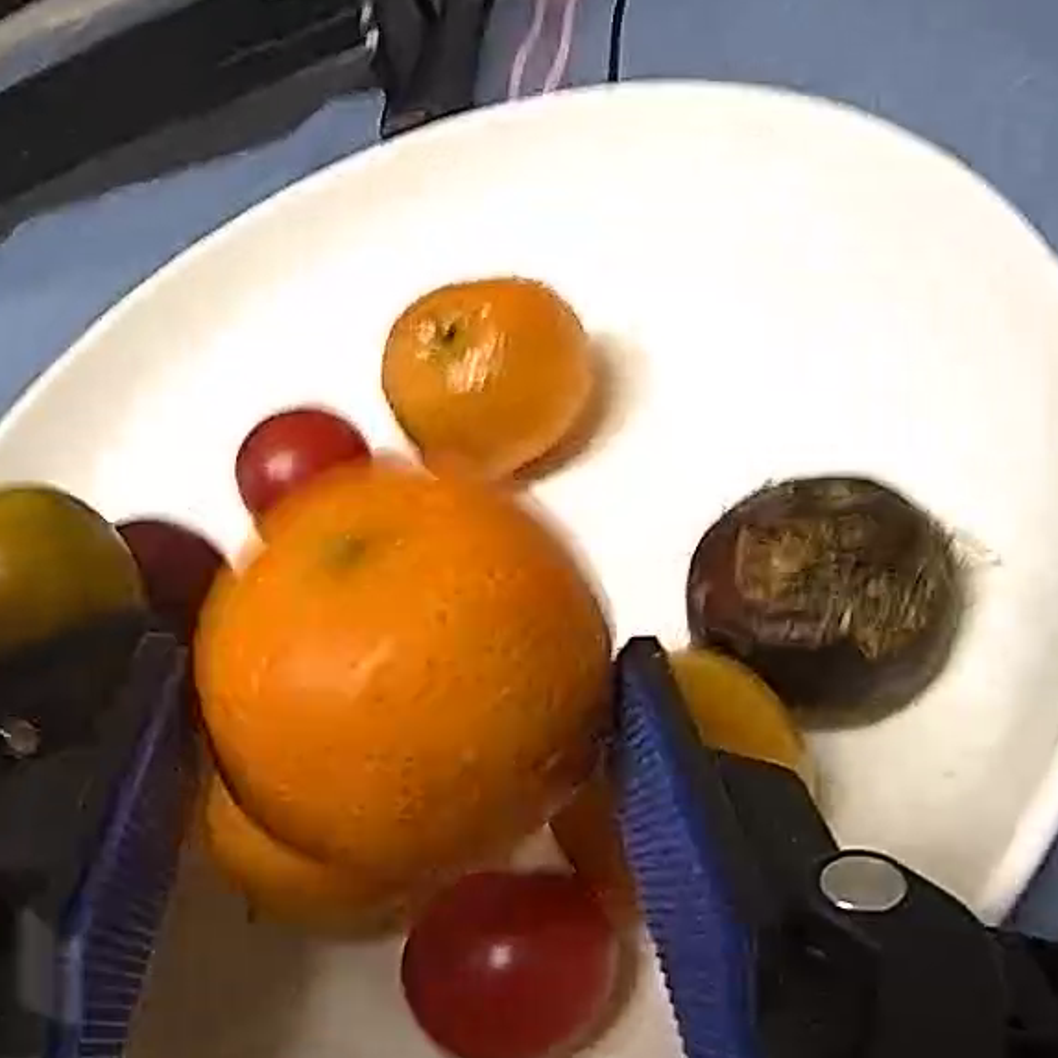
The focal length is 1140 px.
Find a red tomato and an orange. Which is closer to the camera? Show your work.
Red tomato: at (512, 959), depth ≈ 13.3 cm
Orange: at (399, 658), depth ≈ 9.9 cm
Comparison: 9.9 < 13.3
Answer: orange
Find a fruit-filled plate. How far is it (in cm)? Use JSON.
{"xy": [748, 292], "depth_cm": 23.0}
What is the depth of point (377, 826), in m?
0.100
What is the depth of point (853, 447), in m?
0.194
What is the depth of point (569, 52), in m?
0.367
